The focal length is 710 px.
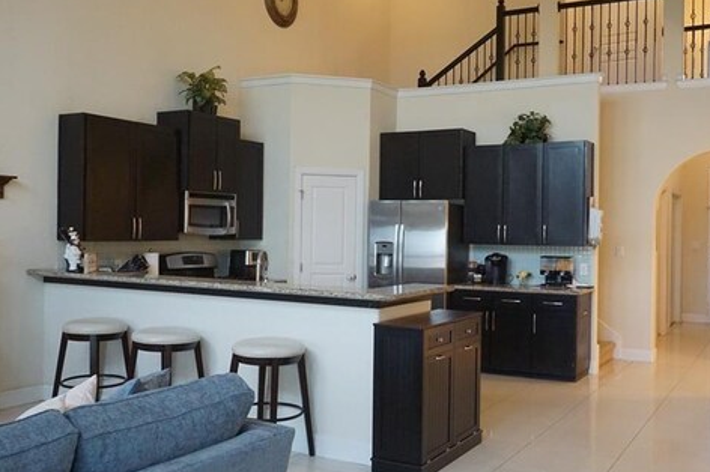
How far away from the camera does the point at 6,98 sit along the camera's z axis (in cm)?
539

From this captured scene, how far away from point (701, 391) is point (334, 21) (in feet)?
20.0

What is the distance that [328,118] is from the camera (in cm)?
741

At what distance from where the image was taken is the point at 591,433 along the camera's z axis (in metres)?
4.99

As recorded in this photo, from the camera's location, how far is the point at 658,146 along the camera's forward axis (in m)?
7.82

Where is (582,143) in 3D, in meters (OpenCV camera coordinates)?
(2.26, -0.92, 7.06)

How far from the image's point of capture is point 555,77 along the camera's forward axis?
7.45 m

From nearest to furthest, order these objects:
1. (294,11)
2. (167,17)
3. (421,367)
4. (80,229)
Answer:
(421,367) < (80,229) < (167,17) < (294,11)

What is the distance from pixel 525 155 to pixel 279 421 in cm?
416

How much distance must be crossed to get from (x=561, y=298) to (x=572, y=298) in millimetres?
98

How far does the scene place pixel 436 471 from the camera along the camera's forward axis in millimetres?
4097

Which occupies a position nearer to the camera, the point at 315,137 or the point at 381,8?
the point at 315,137

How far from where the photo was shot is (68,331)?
498 cm

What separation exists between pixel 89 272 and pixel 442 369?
300 centimetres

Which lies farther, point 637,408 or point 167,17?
point 167,17

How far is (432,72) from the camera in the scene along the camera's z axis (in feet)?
33.6

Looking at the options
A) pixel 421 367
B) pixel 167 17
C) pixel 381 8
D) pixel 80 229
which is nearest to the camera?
pixel 421 367

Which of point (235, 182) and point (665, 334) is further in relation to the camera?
point (665, 334)

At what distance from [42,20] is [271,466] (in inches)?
179

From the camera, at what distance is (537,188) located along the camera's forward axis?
286 inches

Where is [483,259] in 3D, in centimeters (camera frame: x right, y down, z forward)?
(143, 26, 793)

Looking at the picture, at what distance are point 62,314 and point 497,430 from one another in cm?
346

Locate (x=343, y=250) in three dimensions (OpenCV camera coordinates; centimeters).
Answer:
(-12, 15, 747)
